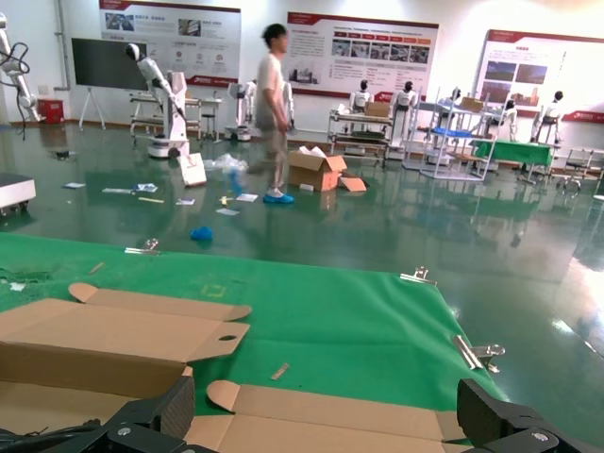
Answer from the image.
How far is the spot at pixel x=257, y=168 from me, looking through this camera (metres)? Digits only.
4.98
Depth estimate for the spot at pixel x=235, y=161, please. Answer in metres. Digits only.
4.99
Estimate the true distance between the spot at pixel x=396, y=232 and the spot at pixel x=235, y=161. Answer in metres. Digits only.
2.56
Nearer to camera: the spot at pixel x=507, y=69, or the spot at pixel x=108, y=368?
spot at pixel x=108, y=368
